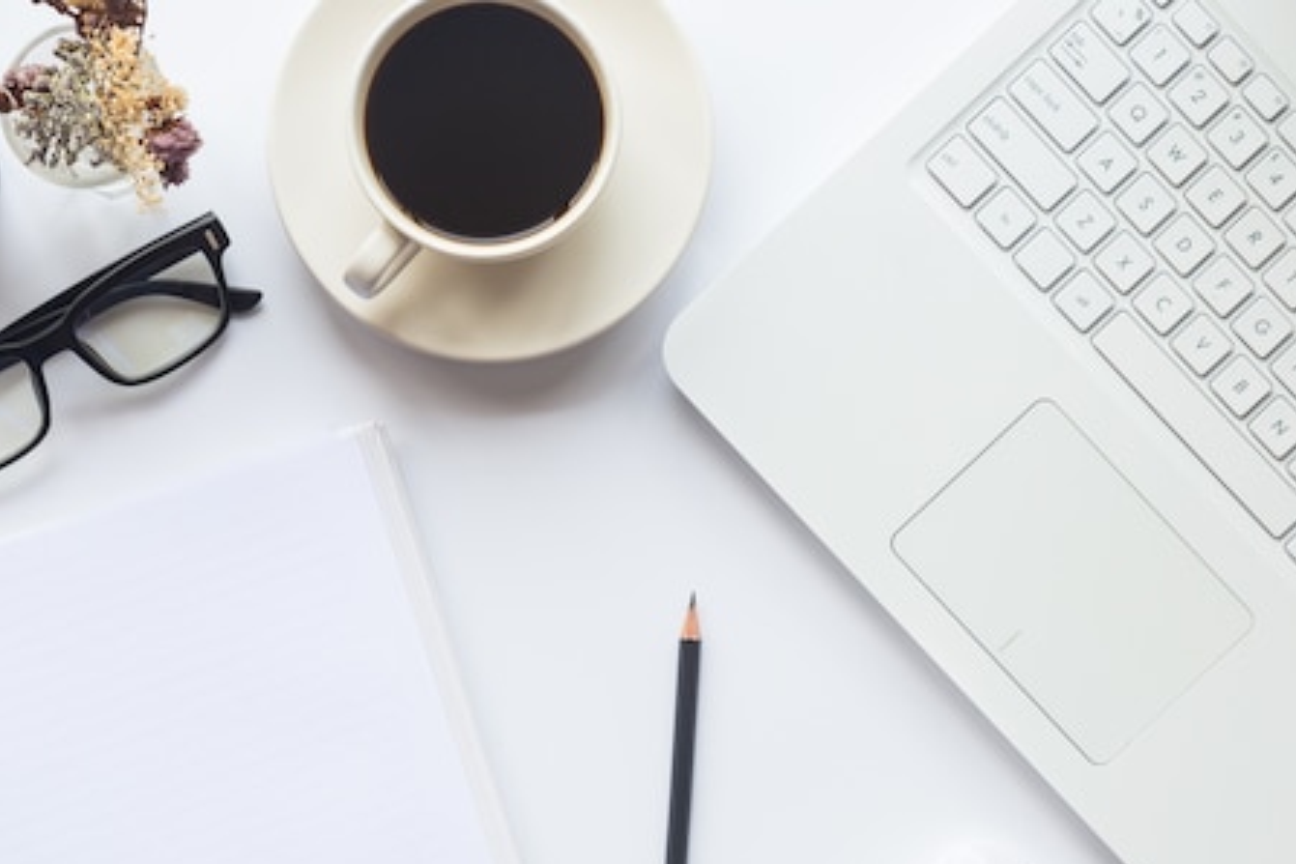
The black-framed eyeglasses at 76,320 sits 869 mm from the camera.
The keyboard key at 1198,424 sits 856 mm from the camera.
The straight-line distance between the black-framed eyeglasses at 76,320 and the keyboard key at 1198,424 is 374 mm.
